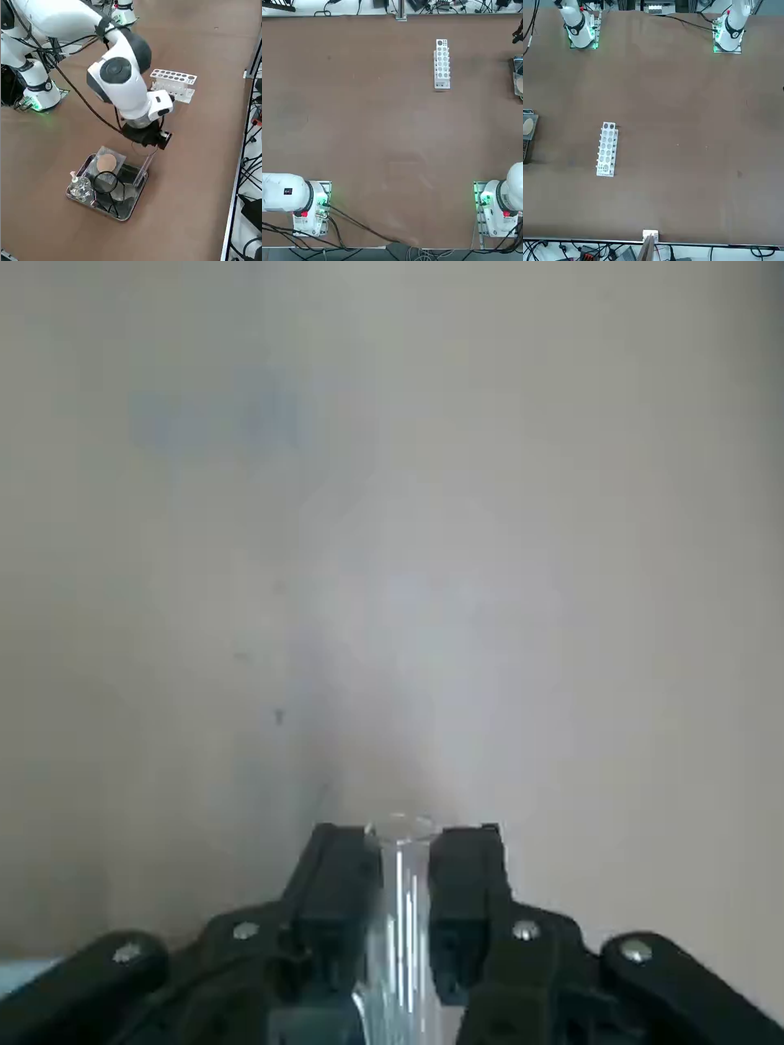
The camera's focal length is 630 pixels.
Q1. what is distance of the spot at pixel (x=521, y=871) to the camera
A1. Roughly 292 mm from the viewpoint.

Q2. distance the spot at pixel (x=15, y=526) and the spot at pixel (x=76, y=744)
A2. 110 mm or so.

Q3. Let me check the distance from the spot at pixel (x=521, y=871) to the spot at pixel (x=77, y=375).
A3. Estimated: 327 mm.

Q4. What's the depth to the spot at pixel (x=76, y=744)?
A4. Depth: 300 mm.

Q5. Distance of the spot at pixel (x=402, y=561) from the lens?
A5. About 316 mm from the camera.

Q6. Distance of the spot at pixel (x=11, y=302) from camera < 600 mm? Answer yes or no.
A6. Yes

